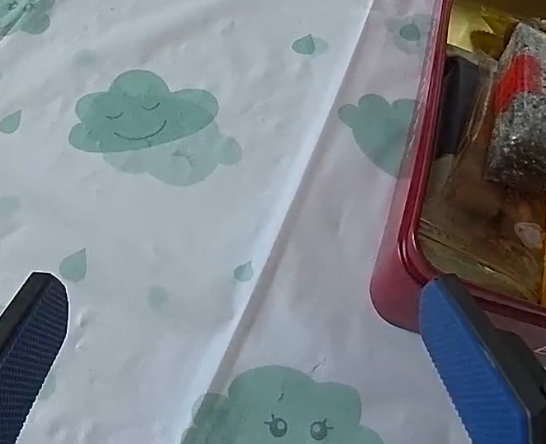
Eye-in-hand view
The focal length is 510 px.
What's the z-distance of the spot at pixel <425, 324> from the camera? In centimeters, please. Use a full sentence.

Looking through the camera, the spot at pixel <425, 324> is about 11.6 centimetres away.

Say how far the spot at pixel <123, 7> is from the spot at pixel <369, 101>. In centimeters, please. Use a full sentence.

In the real scene, the spot at pixel <123, 7> and the spot at pixel <369, 101> are separated by 14.1 centimetres, point to point.

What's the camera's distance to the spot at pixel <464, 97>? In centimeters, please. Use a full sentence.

From where the picture was taken, the spot at pixel <464, 97> is about 20.6 centimetres away.

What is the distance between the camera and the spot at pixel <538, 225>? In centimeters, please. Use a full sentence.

In this image, the depth of the spot at pixel <538, 225> is roughly 16.4 centimetres.

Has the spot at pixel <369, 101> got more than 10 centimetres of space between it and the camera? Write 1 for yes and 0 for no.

1

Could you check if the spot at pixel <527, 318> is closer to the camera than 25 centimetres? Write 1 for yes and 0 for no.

1

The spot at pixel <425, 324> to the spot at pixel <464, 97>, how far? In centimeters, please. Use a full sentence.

Between the spot at pixel <425, 324> and the spot at pixel <464, 97>, the distance is 12.8 centimetres.

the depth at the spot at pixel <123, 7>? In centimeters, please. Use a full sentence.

Seen from the camera, the spot at pixel <123, 7> lies at a depth of 24.9 centimetres.

